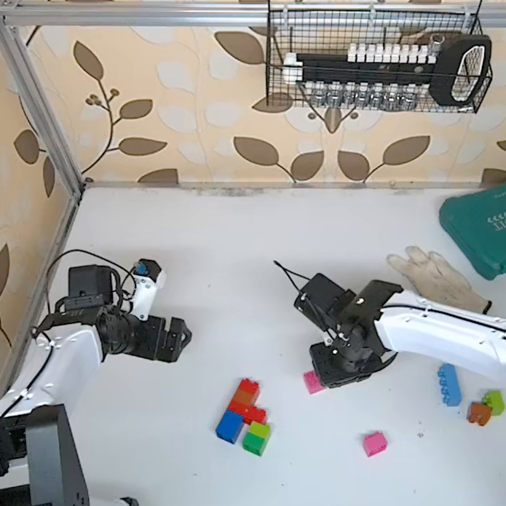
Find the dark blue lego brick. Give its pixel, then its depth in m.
(230, 427), 0.879 m
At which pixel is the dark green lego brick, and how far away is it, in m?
(253, 443), 0.845 m
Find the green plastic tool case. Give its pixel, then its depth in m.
(500, 224), 1.090 m
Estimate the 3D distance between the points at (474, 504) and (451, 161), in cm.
71.2
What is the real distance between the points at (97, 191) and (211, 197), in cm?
26.9
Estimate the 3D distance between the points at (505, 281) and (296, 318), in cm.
50.7
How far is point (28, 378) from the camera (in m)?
0.520
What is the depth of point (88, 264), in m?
0.725
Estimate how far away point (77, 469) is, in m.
0.472
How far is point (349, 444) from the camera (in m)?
0.859
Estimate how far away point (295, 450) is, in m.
0.865
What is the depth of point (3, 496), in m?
0.453
